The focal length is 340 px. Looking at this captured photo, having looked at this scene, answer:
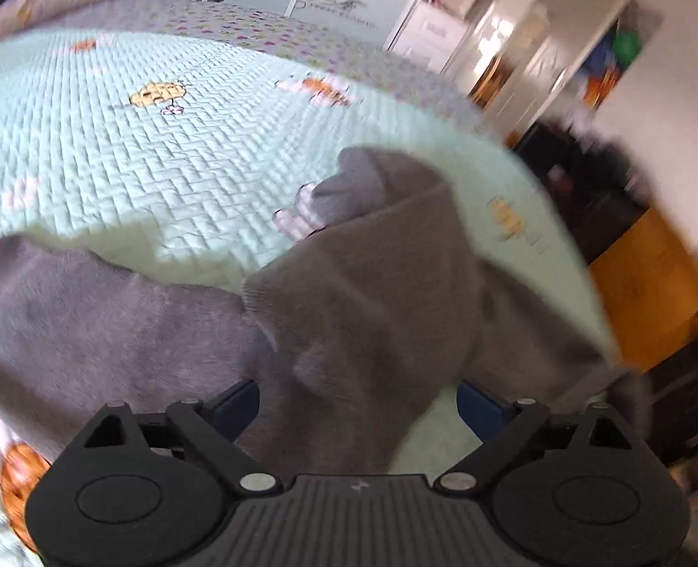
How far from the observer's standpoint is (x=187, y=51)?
1.643 feet

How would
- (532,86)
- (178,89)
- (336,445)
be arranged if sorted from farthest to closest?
(532,86), (178,89), (336,445)

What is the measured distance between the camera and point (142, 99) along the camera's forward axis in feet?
1.204

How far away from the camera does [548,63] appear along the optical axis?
186.4 cm

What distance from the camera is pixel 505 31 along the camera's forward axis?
10.038 feet

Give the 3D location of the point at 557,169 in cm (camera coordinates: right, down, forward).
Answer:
(97.2, -55.3, 132.5)

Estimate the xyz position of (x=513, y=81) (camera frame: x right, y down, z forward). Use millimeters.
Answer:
(1389, -1769, 2318)

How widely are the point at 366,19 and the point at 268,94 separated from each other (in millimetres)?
1881

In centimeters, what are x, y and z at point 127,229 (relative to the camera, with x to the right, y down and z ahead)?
(-19.5, -5.1, 25.3)

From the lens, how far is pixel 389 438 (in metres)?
0.229

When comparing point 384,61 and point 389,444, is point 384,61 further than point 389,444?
Yes

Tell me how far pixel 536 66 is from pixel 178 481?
3.043m

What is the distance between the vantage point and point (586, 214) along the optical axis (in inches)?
38.63

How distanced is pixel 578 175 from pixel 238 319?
165.6 centimetres

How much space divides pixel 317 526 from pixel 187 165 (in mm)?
365

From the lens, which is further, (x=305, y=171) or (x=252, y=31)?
(x=252, y=31)

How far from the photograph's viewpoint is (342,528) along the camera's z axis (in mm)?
48

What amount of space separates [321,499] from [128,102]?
1.701ft

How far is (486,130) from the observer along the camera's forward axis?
80.2cm

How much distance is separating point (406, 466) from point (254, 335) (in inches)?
6.04

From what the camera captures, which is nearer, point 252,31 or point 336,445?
point 336,445

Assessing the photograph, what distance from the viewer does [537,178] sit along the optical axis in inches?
50.08

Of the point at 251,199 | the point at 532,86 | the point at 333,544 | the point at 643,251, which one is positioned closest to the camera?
the point at 333,544
